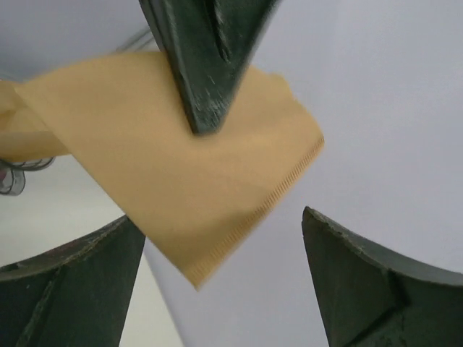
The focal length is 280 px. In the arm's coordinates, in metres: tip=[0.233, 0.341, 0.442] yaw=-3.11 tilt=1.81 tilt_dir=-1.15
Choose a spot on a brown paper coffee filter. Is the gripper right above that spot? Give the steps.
Brown paper coffee filter: pixel (197, 193)
Going straight down, the gripper lands at: (224, 214)
Gap right in the picture ~ -0.022 m
Gap up in the picture ~ -0.013 m (measured parallel to the ground, though from here the point appears above the landing spot)
Picture right, in the arm's axes = (cos(yaw), sin(yaw)) = (cos(-3.11), sin(-3.11)) = (-1.000, -0.032)
Picture up, in the arm's axes = (-sin(yaw), cos(yaw)) = (0.032, -1.000)
Move = gap right * picture right + gap up * picture up = -0.022 * (-1.000, -0.032) + (-0.013) * (0.032, -1.000) = (0.022, 0.014) m
New position = tip + move = (0.233, 0.341) + (0.022, 0.014) = (0.255, 0.355) m
Length of the move = sqrt(0.022**2 + 0.014**2) = 0.026 m
Lined up (within 0.02 m)? 0.026 >= 0.02, so no
